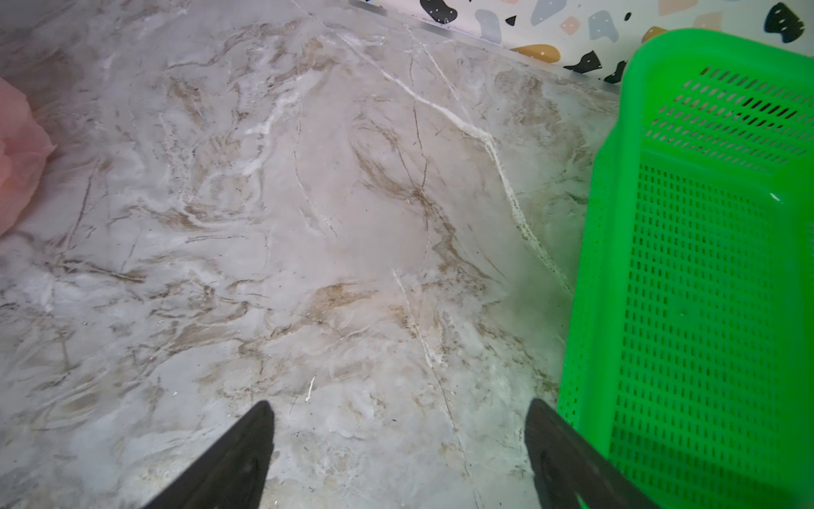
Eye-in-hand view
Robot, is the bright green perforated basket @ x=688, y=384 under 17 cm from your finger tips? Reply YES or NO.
NO
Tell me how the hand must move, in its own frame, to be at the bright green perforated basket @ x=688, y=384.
right by 24.5 cm / down by 11.5 cm / forward by 11.0 cm
